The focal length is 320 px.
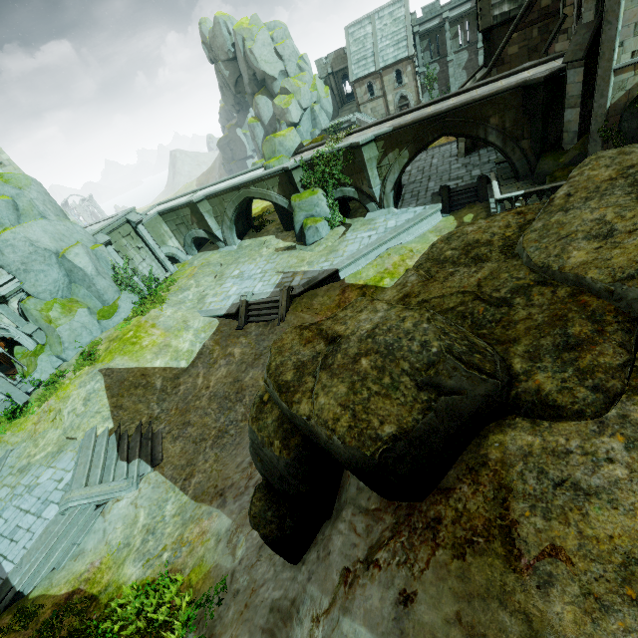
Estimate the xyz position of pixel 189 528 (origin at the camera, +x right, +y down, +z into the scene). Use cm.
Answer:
(-406, 660, 1003)

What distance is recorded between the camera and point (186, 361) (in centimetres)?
1842

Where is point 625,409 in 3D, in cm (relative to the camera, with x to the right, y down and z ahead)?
(280, 82, 291)

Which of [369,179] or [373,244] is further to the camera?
[369,179]

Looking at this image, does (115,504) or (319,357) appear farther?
(115,504)

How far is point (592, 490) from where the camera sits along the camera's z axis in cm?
266

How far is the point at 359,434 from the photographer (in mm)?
3232

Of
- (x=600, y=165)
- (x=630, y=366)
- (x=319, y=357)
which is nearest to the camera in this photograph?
(x=630, y=366)

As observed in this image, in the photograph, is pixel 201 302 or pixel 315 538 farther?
pixel 201 302

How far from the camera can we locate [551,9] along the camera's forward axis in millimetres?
19234

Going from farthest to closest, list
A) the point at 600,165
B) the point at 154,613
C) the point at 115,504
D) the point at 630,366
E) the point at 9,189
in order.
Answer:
the point at 9,189 > the point at 115,504 > the point at 154,613 > the point at 600,165 > the point at 630,366

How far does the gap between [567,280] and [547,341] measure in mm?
872

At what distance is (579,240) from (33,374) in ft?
88.1

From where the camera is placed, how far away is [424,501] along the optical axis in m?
3.54

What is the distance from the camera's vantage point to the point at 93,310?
71.4ft

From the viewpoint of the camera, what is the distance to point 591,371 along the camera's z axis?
126 inches

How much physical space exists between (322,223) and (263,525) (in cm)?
2002

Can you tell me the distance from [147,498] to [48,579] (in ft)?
11.3

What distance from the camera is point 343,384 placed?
11.9ft

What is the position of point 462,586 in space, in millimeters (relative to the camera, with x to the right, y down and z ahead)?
(1277, 2389, 2848)

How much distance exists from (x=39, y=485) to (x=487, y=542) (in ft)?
60.2

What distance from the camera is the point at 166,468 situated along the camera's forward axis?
1332 cm

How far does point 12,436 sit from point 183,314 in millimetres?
10964
